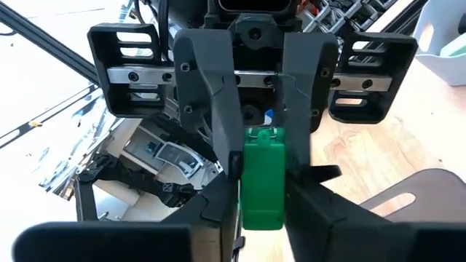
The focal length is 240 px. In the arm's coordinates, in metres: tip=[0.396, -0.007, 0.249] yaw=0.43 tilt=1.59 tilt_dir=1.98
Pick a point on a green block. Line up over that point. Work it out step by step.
Green block: at (263, 175)
Going straight down, the gripper lands at: (256, 172)
Gap right in the image ≈ 0.008 m
Gap up in the image ≈ -0.019 m
Image right, in the arm's axes = (cos(yaw), sin(yaw)) = (cos(0.43), sin(0.43)) = (0.909, 0.417)
Image up, in the arm's axes = (-sin(yaw), cos(yaw)) = (-0.417, 0.909)
Move = gap right × image right + gap up × image up = 0.008 × (0.909, 0.417) + (-0.019) × (-0.417, 0.909) = (0.015, -0.014) m
New position = tip + move = (0.396, -0.007) + (0.015, -0.014) = (0.411, -0.021) m
Distance to move = √(0.015² + (-0.014)²) = 0.021 m
Already lined up (within 0.02 m)? 0.021 ≥ 0.02, so no
